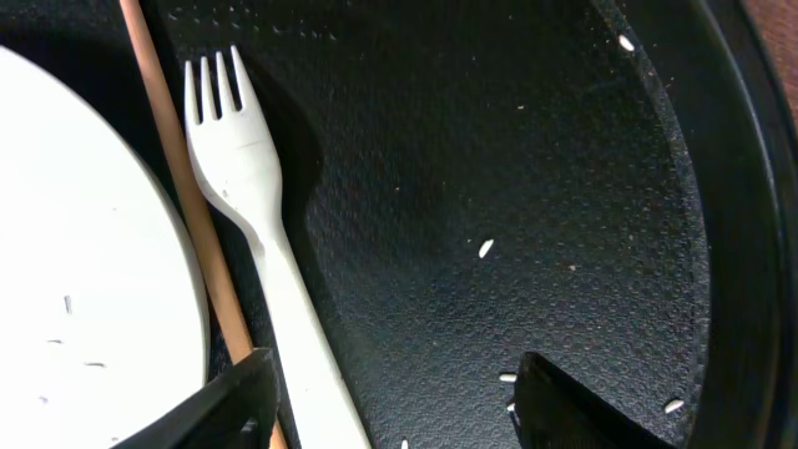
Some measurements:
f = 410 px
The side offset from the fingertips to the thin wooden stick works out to 0.074 m left.
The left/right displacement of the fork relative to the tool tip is 0.053 m left.
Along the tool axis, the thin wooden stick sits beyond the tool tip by 0.060 m.
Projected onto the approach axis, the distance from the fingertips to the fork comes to 0.056 m.
